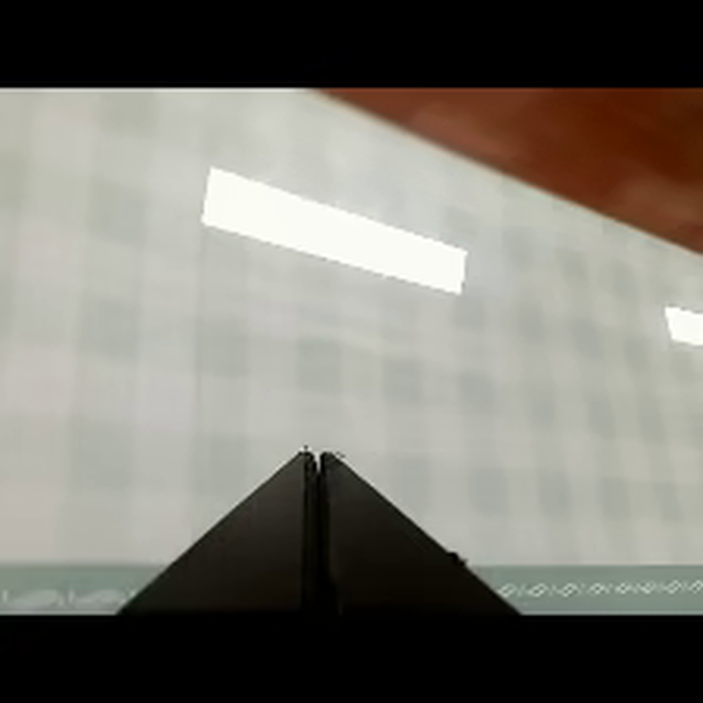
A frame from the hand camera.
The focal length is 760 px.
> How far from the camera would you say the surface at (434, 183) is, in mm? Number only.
691
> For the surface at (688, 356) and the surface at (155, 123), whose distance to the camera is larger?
surface at (688, 356)
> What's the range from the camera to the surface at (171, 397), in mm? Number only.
479
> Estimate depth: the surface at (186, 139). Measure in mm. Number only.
549
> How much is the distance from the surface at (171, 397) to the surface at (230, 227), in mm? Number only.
140
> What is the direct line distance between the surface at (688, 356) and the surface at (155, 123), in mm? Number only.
617
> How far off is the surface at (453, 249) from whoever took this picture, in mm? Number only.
674
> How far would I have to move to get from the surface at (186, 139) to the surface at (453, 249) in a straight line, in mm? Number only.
256
